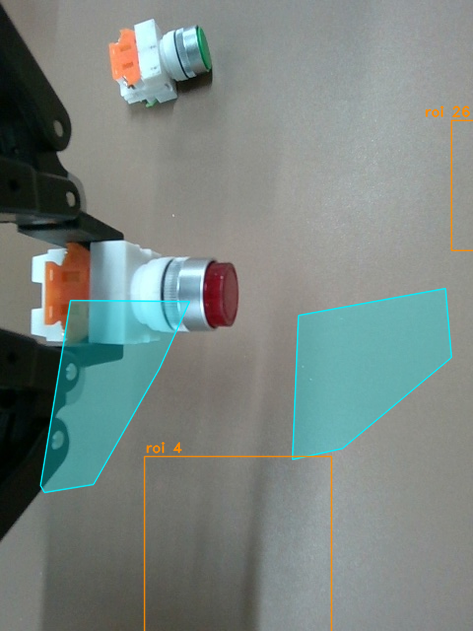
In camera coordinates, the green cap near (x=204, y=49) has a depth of 24.7 cm.
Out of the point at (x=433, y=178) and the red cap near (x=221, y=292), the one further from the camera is the point at (x=433, y=178).
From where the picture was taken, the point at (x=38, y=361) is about 9.7 cm away.
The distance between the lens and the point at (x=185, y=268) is 13.4 cm.
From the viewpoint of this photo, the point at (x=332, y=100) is 24.3 cm away.
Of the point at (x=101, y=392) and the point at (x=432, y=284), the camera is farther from the point at (x=101, y=392).
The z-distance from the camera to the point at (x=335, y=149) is 24.3 cm.
